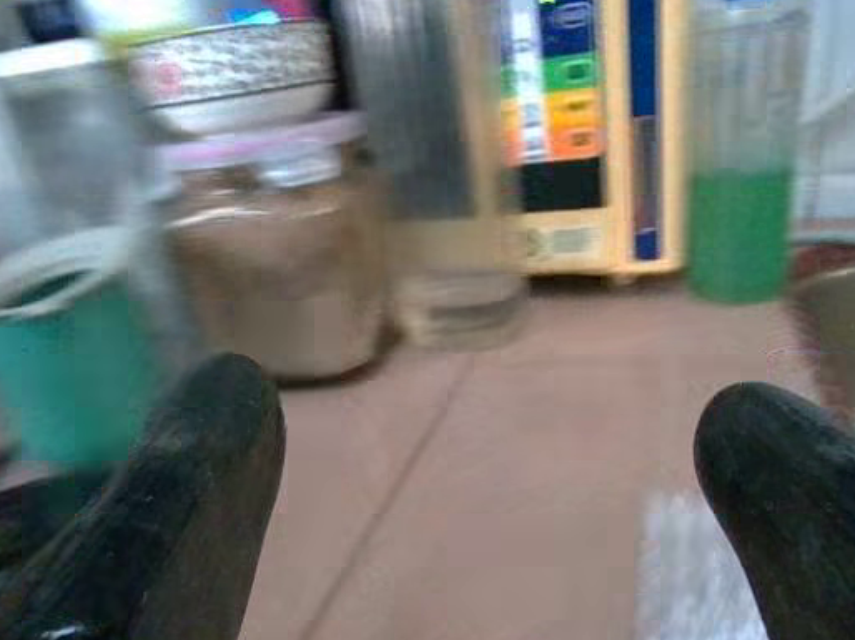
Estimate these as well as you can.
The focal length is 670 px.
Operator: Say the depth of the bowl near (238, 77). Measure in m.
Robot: 0.343 meters
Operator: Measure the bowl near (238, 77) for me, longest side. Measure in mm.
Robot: 106 millimeters
